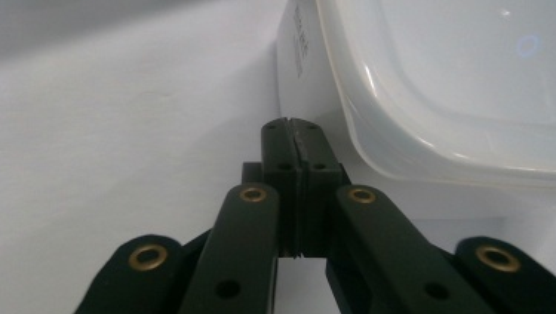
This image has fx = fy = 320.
pixel 272,2 observed depth = 16.9 cm
pixel 55,142 z-depth = 10.7 cm
pixel 147,214 camera range = 10.6 cm
pixel 89,134 depth from viewpoint = 11.2 cm
closer to camera (pixel 202,95 vs pixel 65,126) = pixel 65,126
